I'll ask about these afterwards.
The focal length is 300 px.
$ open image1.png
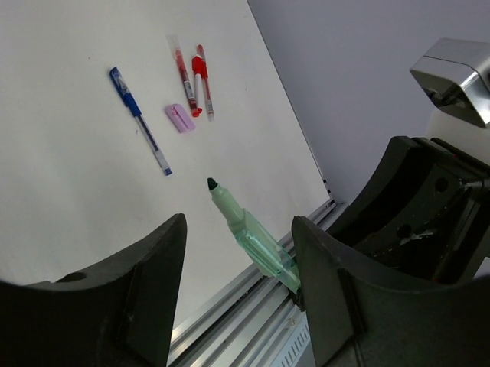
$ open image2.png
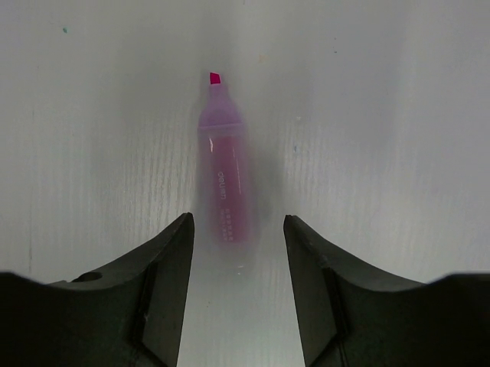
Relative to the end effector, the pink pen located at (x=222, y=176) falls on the left.
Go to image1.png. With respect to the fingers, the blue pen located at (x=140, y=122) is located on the left.
